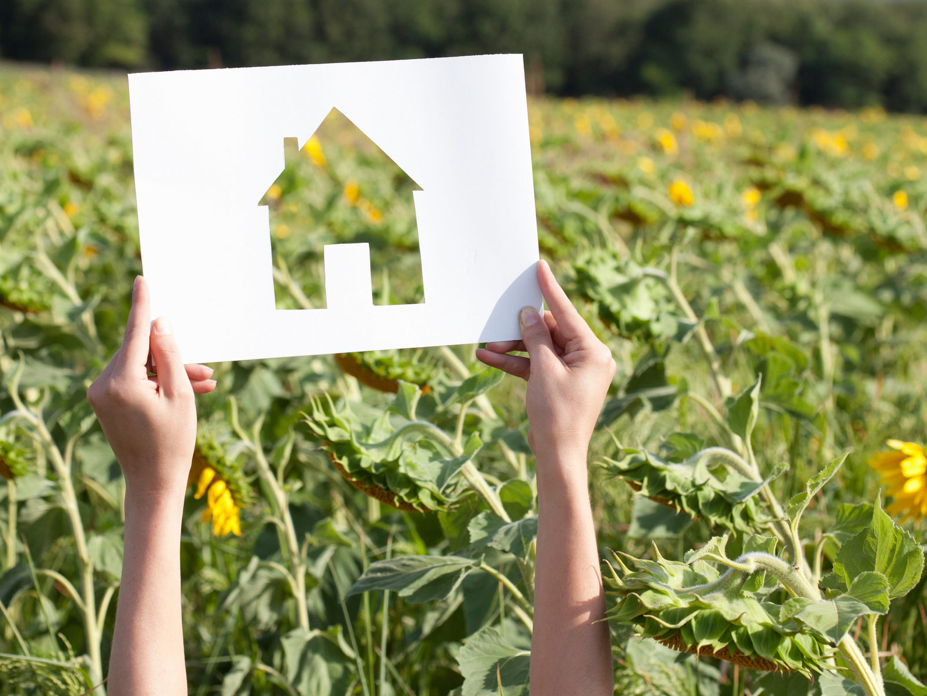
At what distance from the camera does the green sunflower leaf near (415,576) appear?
1.31m
